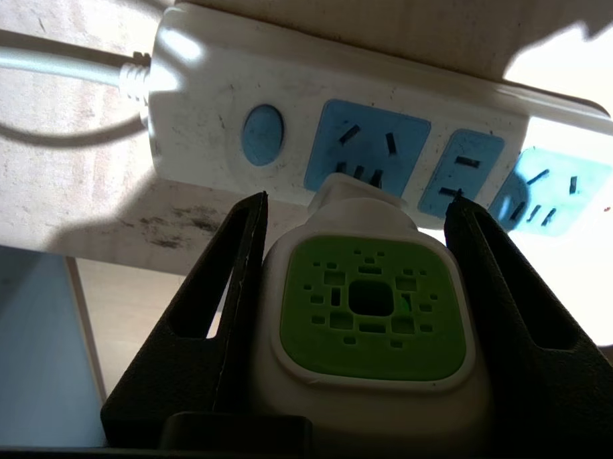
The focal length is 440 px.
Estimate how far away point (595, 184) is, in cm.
16.1
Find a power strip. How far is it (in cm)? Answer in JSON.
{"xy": [212, 91], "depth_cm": 13.8}
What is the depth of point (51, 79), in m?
0.155
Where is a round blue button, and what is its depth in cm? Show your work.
Position in the image: (262, 134)
Endpoints: (255, 165), (269, 106)
Span in pixels = √((269 − 255)² + (165 − 106)²) = 61 px
Real span ≈ 2.1 cm
Distance = focal length × real span ÷ span in pixels = 440 × 2.1 ÷ 61 = 15.1 cm
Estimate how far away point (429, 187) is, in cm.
15.8
